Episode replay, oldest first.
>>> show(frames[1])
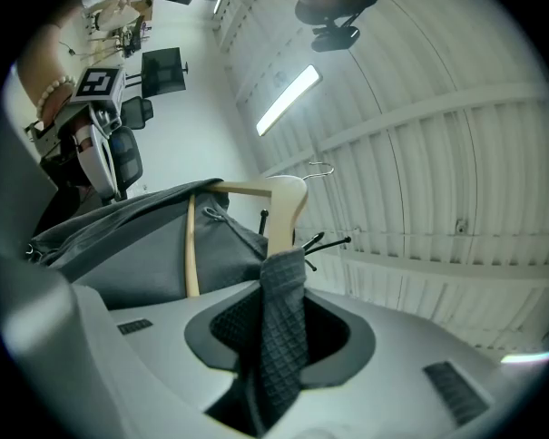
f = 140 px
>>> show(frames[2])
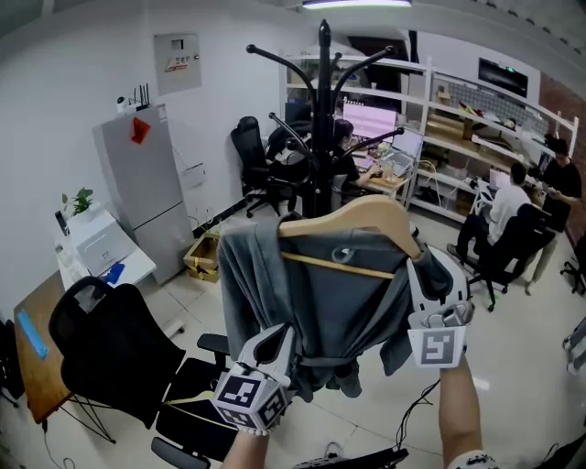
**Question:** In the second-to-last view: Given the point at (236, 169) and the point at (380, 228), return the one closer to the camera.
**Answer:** The point at (380, 228).

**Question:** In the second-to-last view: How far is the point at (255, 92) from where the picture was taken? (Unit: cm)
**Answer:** 186 centimetres.

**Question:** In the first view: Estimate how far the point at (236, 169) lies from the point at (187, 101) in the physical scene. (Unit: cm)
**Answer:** 155 centimetres.

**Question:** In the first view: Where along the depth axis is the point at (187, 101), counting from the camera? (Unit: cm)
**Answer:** 167 centimetres.

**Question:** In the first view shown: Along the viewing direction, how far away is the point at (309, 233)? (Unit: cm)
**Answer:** 240 centimetres.

